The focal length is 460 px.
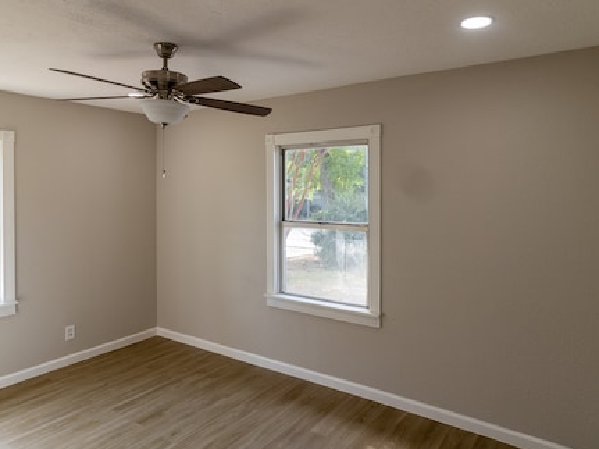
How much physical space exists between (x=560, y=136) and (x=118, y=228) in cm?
399

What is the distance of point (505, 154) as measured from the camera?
121 inches

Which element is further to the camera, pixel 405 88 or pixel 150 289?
pixel 150 289

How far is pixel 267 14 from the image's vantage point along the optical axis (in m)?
2.28

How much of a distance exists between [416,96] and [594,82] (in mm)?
1081

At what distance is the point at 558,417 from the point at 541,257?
40.1 inches

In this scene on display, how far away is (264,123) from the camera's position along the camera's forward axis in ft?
13.8

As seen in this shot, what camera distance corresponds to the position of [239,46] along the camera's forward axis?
2729mm

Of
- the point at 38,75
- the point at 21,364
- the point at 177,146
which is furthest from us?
the point at 177,146

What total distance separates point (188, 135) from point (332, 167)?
5.68 ft

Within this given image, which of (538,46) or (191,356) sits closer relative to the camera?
(538,46)

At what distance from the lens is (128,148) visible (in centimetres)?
477

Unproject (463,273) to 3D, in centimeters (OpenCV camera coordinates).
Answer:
(115, 35, 324)

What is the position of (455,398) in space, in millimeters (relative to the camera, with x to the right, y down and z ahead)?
(1121, 1258, 3293)

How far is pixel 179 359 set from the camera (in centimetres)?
446

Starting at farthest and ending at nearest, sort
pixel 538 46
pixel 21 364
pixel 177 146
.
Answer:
pixel 177 146 > pixel 21 364 > pixel 538 46

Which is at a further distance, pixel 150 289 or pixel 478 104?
pixel 150 289

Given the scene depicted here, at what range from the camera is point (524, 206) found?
3010 mm

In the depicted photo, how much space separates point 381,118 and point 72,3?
7.29 feet

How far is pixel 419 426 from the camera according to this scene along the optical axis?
3.29 meters

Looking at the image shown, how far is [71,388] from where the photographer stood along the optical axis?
377 centimetres

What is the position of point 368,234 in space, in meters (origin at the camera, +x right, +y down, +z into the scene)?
(0.55, 0.08, 3.67)

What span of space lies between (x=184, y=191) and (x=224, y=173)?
611 millimetres
